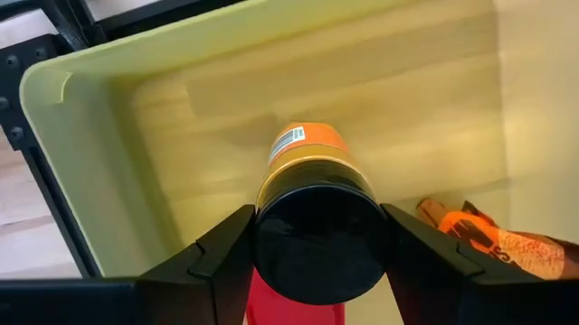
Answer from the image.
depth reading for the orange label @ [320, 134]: 0.130 meters.
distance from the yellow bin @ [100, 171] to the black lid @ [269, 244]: 0.133 meters.
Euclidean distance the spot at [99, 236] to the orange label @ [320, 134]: 0.133 meters.
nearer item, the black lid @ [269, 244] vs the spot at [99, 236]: The black lid @ [269, 244].
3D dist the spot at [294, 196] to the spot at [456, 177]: 0.147 meters.
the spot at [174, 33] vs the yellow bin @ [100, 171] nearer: The spot at [174, 33].
